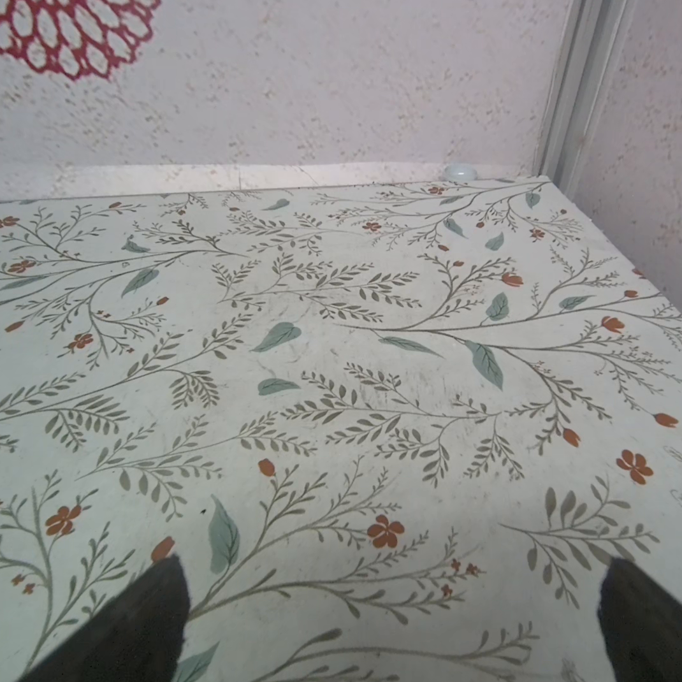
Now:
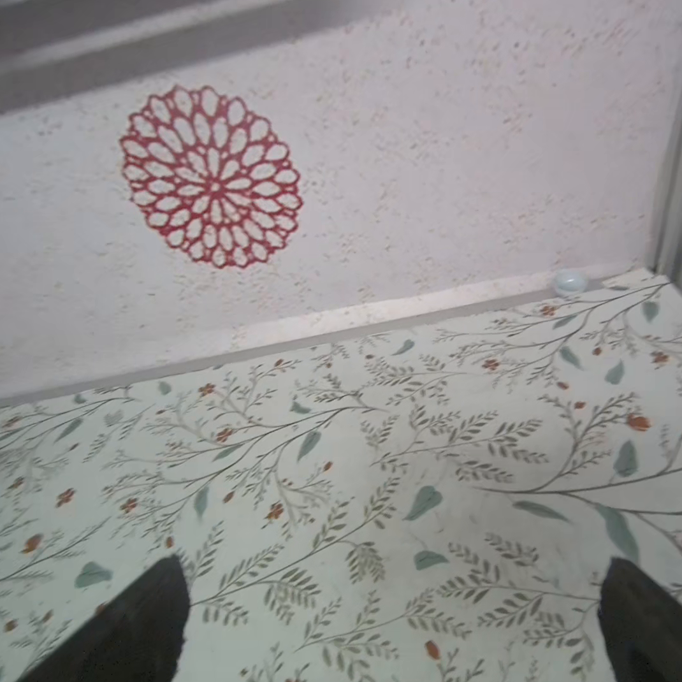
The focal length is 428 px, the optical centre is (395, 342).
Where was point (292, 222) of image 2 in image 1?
[144, 27]
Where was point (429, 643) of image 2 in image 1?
[264, 461]
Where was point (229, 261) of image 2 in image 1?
[52, 63]
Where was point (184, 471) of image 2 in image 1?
out of view
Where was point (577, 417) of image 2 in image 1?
[454, 273]
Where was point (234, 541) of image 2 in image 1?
[13, 369]
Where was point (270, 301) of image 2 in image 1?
[112, 135]
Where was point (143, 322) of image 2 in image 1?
out of view
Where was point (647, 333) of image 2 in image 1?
[527, 215]
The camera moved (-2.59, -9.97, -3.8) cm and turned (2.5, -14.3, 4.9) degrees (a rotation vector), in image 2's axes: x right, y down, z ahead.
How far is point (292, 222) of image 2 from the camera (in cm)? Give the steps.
Match in image 1: (144, 27)
Lens distortion: small, but non-square pixels can throw off triangulation
Estimated depth ≈ 45.7 cm
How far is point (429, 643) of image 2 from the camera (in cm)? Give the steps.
Match in image 1: (264, 461)
Lens distortion: small, but non-square pixels can throw off triangulation
Estimated depth ≈ 25.3 cm
